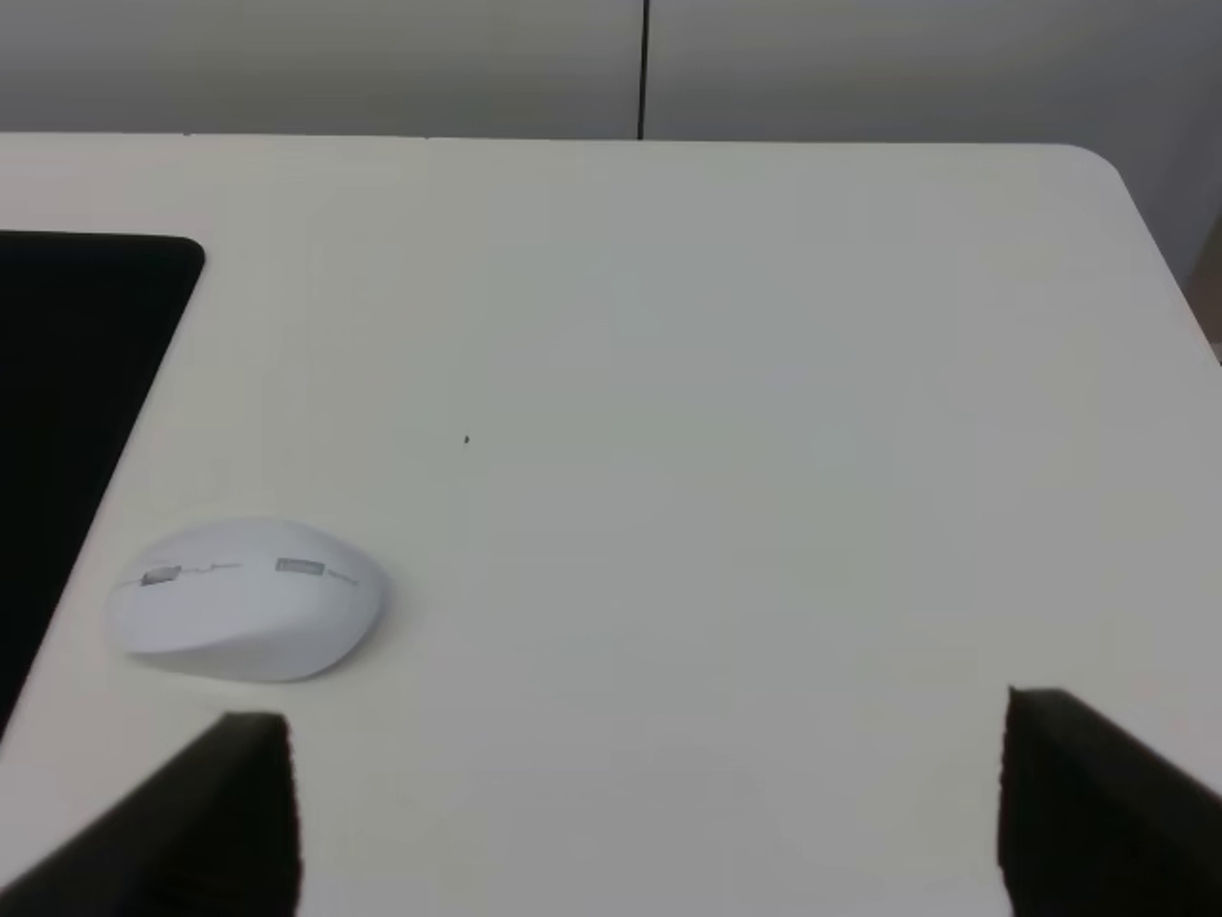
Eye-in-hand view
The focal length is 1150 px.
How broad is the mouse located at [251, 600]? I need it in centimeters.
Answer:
roughly 5.6 centimeters
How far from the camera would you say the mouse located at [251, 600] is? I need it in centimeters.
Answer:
roughly 38.4 centimeters
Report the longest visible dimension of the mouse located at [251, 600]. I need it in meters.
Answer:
roughly 0.090 meters
